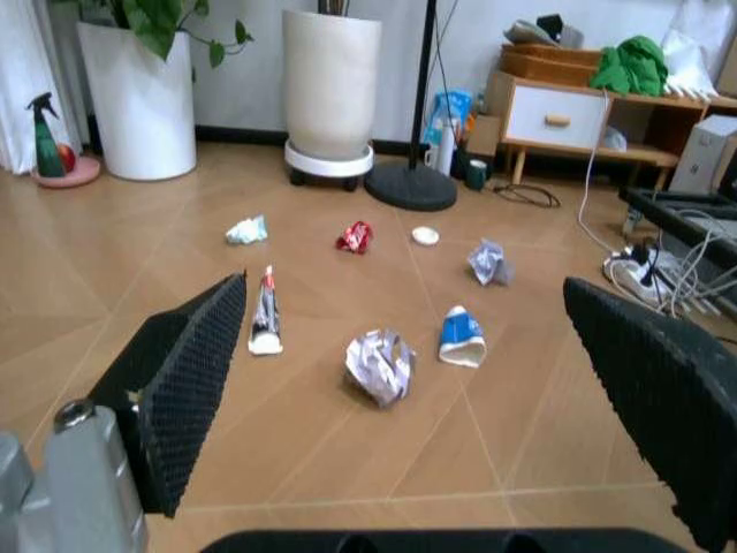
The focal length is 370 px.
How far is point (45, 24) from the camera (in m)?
1.336
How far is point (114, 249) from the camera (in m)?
1.086
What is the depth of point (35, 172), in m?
1.390
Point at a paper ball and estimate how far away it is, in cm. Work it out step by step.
Position in the image: (378, 364)
Edge pixels: (360, 386), (404, 342)
Size in the image = sqrt((404 - 360)**2 + (386 - 342)**2) = 62 px
Real size ~ 12.1 cm
Depth = focal length * real size / size in the image = 370 * 12.1 / 62 = 72.2 cm
